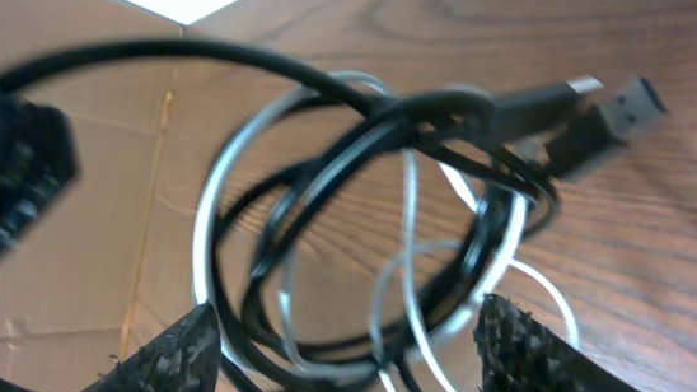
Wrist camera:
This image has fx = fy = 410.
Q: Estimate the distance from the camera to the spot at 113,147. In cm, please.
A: 73.9
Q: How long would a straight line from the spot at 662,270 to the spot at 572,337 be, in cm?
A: 6.2
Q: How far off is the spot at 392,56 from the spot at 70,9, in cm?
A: 59.8
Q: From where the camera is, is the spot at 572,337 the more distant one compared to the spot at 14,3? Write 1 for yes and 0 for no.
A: 0
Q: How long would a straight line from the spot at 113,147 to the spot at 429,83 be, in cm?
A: 62.8
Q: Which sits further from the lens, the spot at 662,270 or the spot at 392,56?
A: spot at 392,56
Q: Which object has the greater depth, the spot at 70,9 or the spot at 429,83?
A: spot at 70,9
